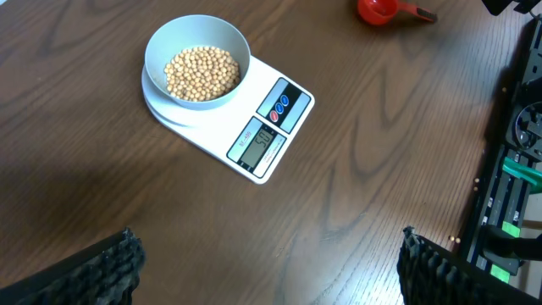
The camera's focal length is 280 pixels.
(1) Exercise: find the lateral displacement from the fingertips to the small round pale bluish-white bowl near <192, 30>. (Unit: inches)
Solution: left: 4.0 inches
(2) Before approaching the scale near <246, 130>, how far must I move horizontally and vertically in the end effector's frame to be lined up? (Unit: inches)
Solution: left: 1.4 inches, then down: 2.4 inches
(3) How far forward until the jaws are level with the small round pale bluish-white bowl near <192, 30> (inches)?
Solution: 12.2 inches
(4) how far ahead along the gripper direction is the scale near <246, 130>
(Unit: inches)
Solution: 10.6 inches
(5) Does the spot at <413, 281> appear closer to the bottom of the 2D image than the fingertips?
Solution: yes
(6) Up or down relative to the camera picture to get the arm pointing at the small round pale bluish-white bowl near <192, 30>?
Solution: up
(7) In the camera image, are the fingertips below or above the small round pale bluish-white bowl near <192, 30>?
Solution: below
